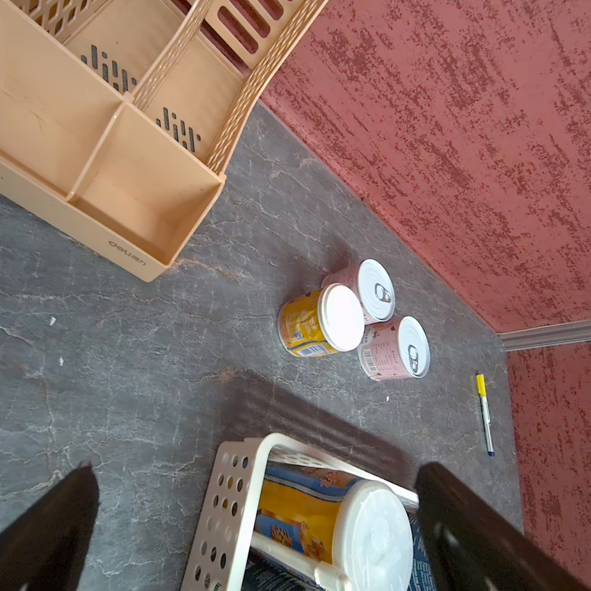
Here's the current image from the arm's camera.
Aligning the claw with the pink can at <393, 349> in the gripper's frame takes 6.8 in right and 6.4 in down.
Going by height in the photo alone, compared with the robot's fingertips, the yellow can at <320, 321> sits higher.
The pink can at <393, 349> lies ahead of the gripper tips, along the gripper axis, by 11.2 in.
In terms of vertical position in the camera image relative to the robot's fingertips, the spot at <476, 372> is further up.
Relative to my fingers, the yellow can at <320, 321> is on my right.
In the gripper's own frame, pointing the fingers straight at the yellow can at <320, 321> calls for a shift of 2.5 in right and 3.3 in down.
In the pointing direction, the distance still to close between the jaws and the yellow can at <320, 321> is 8.7 in.
